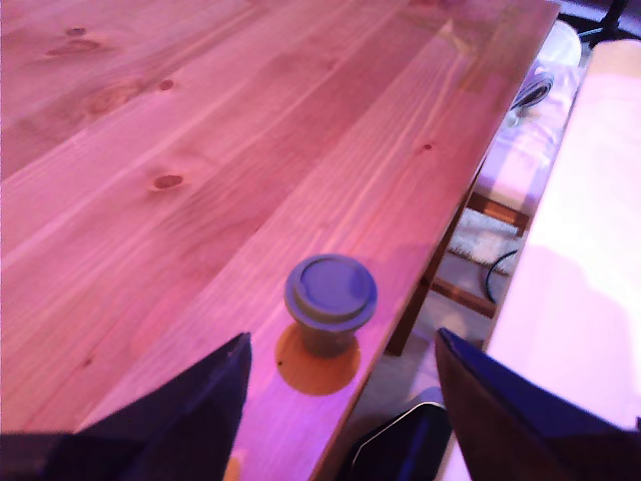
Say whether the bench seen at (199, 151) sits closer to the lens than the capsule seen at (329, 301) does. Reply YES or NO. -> NO
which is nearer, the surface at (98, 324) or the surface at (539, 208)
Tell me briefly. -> Should be the surface at (98, 324).
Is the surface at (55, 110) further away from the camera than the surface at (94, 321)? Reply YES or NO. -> YES
